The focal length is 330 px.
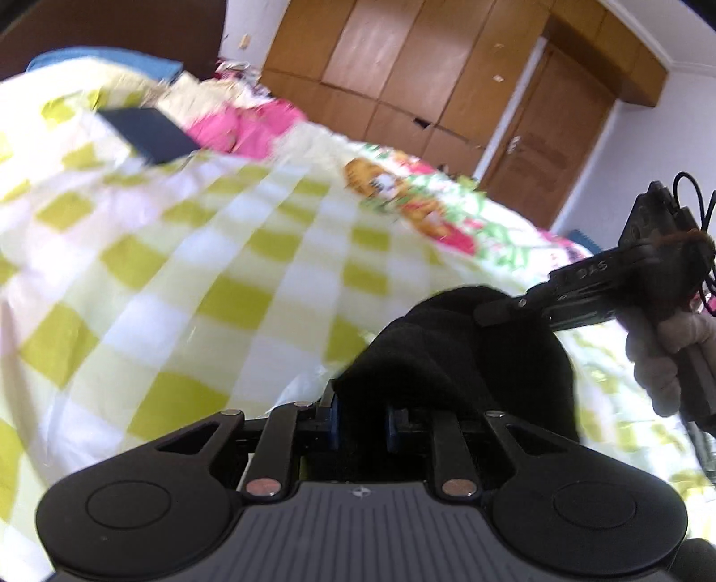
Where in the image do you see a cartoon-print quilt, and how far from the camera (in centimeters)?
(425, 211), 71.1 centimeters

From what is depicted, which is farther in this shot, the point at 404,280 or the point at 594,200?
the point at 594,200

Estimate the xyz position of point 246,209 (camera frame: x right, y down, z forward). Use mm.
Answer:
(-147, -128, 396)

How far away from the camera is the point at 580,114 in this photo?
2184 mm

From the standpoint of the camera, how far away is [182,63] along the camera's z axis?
2.545 feet

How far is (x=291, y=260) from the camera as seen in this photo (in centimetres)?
34.3

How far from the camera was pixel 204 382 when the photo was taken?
202mm

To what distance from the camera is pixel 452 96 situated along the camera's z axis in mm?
1844

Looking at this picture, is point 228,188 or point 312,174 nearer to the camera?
point 228,188

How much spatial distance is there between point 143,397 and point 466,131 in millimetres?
2383

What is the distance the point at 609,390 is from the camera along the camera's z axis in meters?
0.427

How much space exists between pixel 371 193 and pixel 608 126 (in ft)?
10.302

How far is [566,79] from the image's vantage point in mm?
2008

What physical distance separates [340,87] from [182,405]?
2.243m

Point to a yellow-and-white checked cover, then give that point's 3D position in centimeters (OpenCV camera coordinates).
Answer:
(188, 269), at (-15.5, -3.6, 26.9)

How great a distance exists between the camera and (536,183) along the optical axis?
262.5 cm

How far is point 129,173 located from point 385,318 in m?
0.375

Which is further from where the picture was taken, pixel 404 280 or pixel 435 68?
pixel 435 68

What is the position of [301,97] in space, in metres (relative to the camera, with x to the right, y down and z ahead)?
(-0.400, -1.409, 1.877)
